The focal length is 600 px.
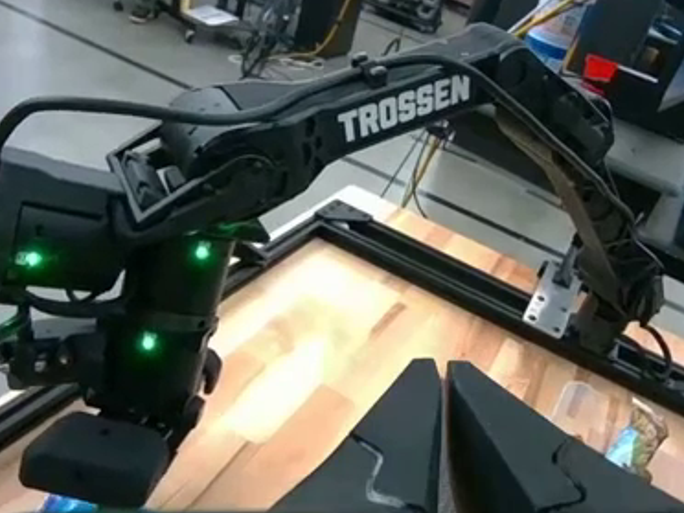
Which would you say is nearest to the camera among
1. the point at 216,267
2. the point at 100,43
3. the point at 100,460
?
the point at 100,460

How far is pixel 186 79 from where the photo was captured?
11.130ft

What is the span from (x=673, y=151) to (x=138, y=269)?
1039 mm

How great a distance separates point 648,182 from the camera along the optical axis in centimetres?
90.6

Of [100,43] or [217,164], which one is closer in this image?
[217,164]

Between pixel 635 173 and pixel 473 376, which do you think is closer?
pixel 473 376

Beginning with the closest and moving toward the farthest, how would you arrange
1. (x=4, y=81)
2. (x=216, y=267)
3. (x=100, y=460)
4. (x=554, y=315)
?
(x=100, y=460)
(x=216, y=267)
(x=554, y=315)
(x=4, y=81)

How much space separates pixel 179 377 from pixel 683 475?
0.500 metres

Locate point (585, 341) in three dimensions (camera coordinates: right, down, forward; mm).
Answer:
(284, 98, 669)

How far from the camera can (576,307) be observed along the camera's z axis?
0.727 metres

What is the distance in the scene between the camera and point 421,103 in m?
0.362

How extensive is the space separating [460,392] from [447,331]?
0.591m

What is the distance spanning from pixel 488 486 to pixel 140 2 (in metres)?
4.428

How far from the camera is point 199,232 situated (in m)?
0.332

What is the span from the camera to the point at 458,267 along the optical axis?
76.4 cm

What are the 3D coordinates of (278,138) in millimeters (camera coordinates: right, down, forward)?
(-32, -61, 319)

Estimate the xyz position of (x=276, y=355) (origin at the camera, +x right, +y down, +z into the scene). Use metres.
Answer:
(-0.061, 0.095, 0.573)

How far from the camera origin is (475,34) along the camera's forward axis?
1.324 ft

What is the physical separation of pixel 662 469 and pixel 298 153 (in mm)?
489

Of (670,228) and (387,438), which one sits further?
(670,228)

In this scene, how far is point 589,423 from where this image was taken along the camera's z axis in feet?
1.935

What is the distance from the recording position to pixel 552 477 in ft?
0.202

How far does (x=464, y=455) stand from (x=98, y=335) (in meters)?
0.310
